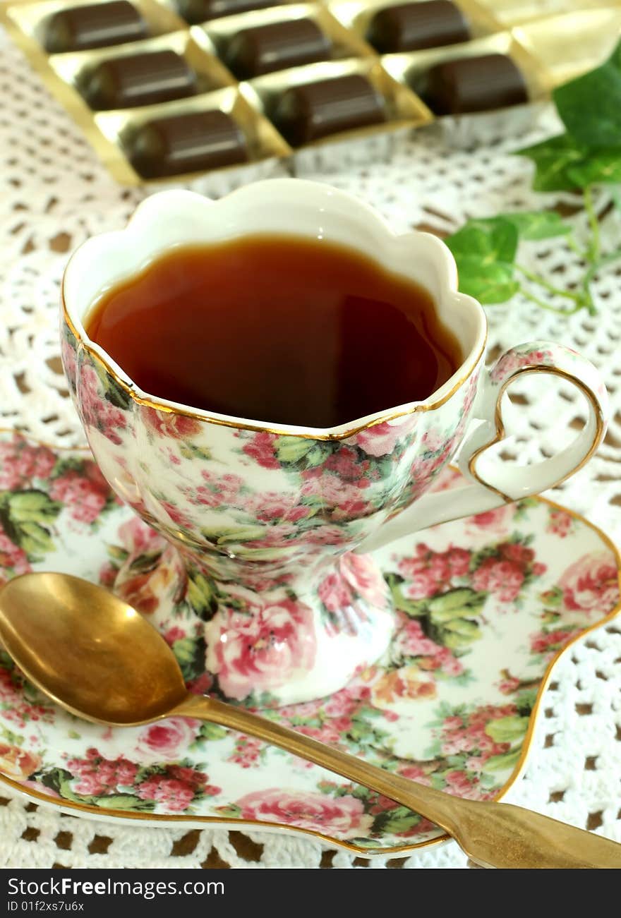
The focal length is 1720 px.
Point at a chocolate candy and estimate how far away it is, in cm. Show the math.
Pixel: (188, 144)
Opposite edges: (130, 152), (243, 136)
Span in pixels = √((243 - 130)² + (152 - 136)²) = 114 px
Actual span ≈ 3.3 cm
Depth = focal length · actual span / span in pixels = 1720 · 3.3 / 114 = 49.8 cm
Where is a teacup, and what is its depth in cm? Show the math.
Pixel: (298, 480)
Opposite edges: (283, 179), (309, 697)
Span in pixels = √((309 - 283)² + (697 - 179)²) = 519 px
Actual span ≈ 10.1 cm
Depth = focal length · actual span / span in pixels = 1720 · 10.1 / 519 = 33.5 cm
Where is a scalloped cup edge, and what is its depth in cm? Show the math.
Pixel: (271, 219)
Opposite edges: (76, 252), (480, 307)
Span in pixels = √((480 - 76)² + (307 - 252)²) = 408 px
Actual span ≈ 8.5 cm
Depth = focal length · actual span / span in pixels = 1720 · 8.5 / 408 = 35.8 cm
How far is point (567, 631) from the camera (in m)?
0.368
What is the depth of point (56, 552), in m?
0.382
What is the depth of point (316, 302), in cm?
36.2
